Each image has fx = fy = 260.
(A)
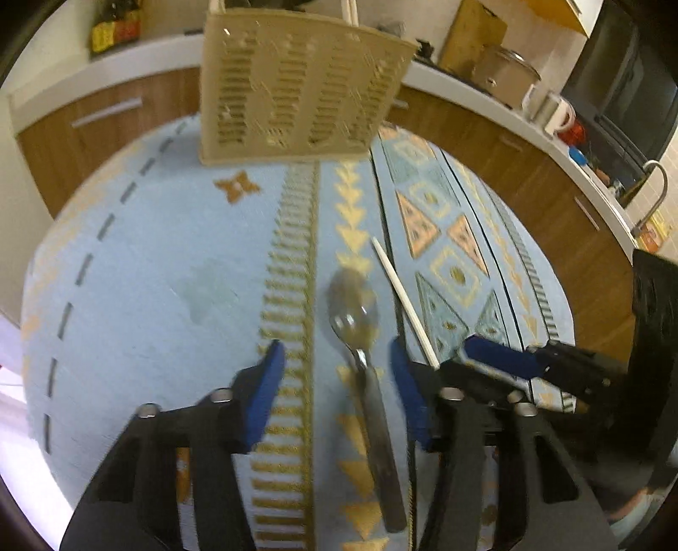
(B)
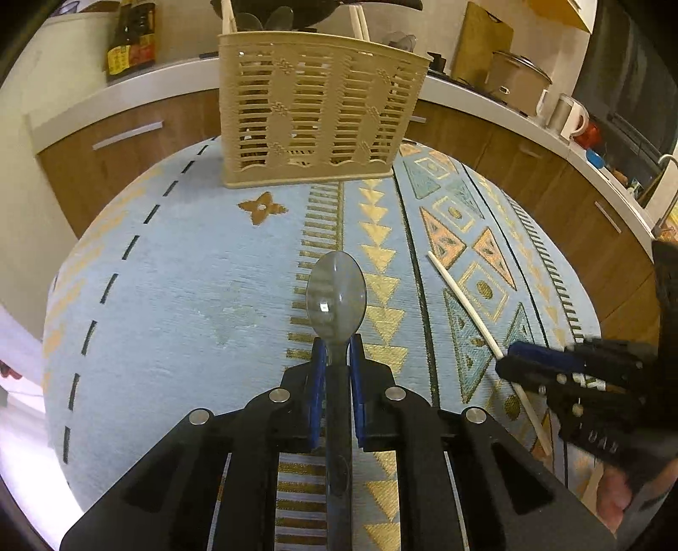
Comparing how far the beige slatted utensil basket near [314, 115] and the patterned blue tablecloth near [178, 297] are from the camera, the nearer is the patterned blue tablecloth.
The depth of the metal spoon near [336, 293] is 13.4 cm.
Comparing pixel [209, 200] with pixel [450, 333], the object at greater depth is pixel [209, 200].
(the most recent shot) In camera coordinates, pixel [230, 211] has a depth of 20.1 cm.
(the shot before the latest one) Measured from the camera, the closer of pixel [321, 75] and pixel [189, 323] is pixel [189, 323].
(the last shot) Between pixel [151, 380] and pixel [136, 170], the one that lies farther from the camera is pixel [136, 170].
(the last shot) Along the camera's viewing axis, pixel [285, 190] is 23.0 cm out.
